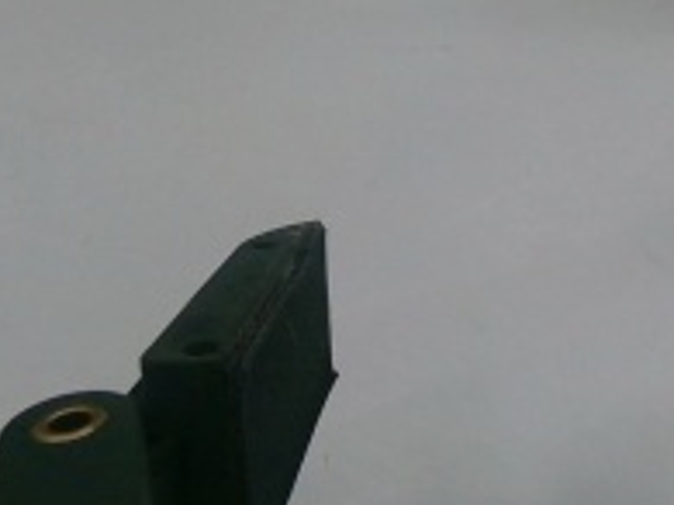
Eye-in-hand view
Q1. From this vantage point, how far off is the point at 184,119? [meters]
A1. Somewhere near 0.301 m.

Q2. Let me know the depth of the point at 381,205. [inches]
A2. About 10.0 in from the camera.

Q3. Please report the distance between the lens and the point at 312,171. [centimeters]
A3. It's 27.0 cm away.

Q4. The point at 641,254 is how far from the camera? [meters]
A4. 0.224 m or so.

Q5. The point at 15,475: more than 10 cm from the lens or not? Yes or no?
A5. no

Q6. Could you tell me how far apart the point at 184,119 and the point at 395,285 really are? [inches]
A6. Straight line: 4.8 in.

